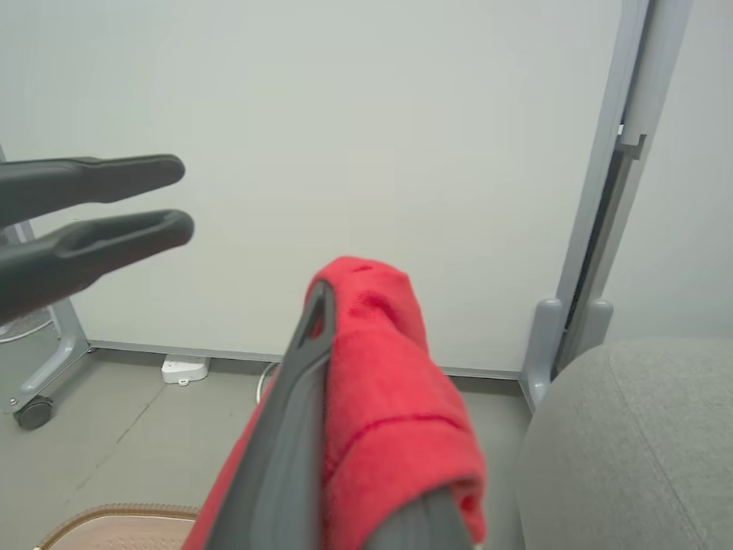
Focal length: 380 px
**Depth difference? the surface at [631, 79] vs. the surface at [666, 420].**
Depth-wise, the surface at [631, 79] exceeds the surface at [666, 420] by 0.196 metres.

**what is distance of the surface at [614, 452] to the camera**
Measured from the camera, the surface at [614, 452] is 0.296 metres away.

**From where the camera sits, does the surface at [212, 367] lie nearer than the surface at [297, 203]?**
nope

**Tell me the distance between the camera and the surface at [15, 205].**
The image puts the surface at [15, 205] at a depth of 0.108 metres.

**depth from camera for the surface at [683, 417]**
The z-distance from the camera to the surface at [683, 417] is 0.286 metres.

